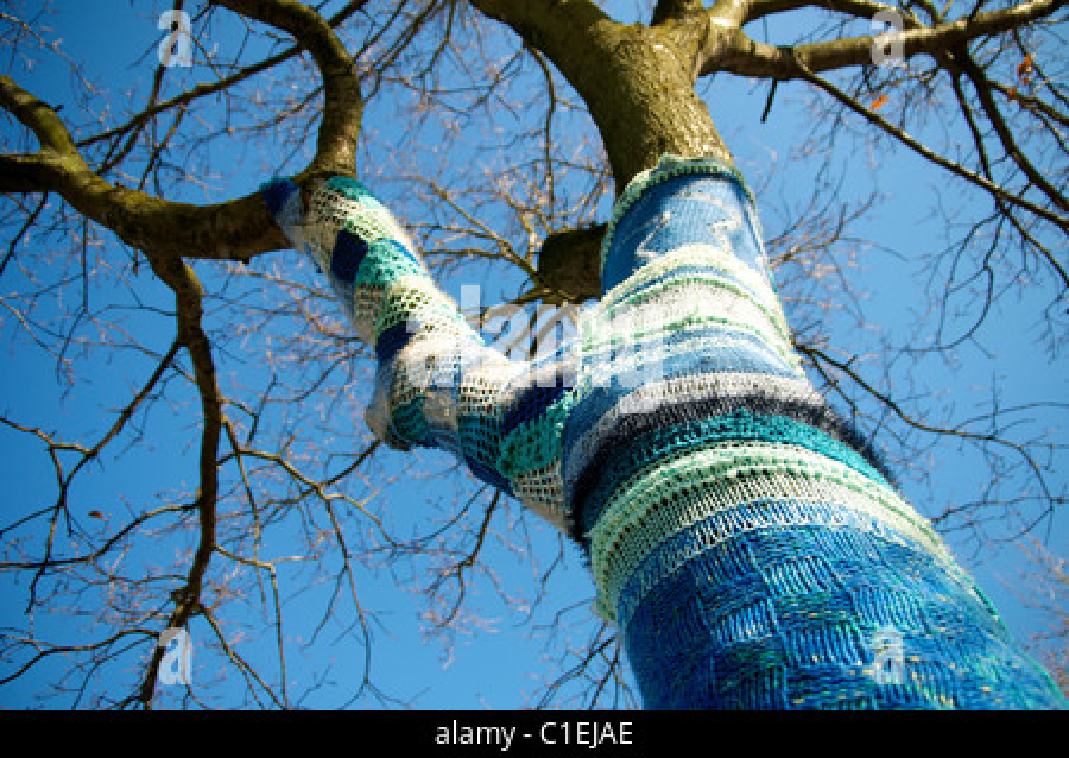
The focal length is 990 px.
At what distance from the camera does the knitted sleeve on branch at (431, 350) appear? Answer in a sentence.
I'd estimate 192 cm.

